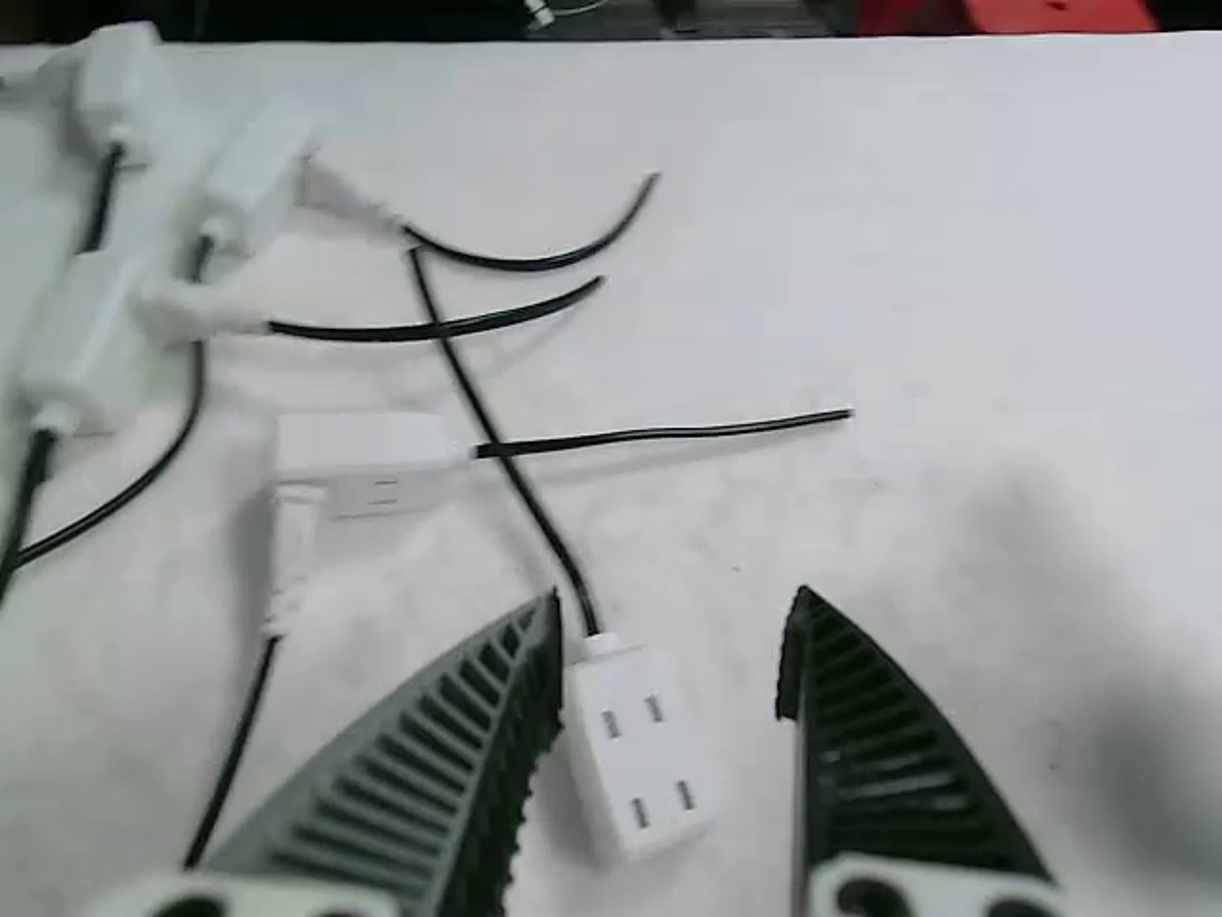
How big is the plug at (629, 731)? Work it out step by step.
Physical span ≈ 5.3 cm
Opposite edges: (602, 635), (664, 848)
Span in pixels = √((664 − 602)² + (848 − 635)²) = 222 px
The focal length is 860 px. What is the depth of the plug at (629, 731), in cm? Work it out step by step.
Depth = focal length × physical span ÷ span in pixels = 860 × 5.3 ÷ 222 = 20.5 cm
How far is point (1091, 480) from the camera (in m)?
0.279
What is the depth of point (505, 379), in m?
0.266
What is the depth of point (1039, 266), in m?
0.316
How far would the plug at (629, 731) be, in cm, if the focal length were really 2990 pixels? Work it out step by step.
Depth = focal length × physical span ÷ span in pixels = 2990 × 5.3 ÷ 222 = 71.4 cm
